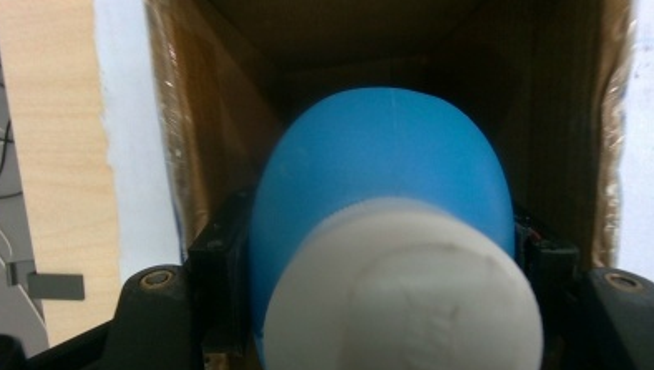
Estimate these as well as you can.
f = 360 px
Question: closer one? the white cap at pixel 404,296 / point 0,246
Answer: Going with the white cap at pixel 404,296.

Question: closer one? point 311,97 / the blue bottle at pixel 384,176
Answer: Going with the blue bottle at pixel 384,176.

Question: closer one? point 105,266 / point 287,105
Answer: Going with point 287,105.

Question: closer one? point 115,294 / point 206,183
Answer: Going with point 206,183.

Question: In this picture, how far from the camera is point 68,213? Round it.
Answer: 28 centimeters or so.

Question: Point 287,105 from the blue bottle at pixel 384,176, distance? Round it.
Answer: Roughly 17 centimeters.

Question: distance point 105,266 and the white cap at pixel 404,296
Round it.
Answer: Approximately 30 centimeters.

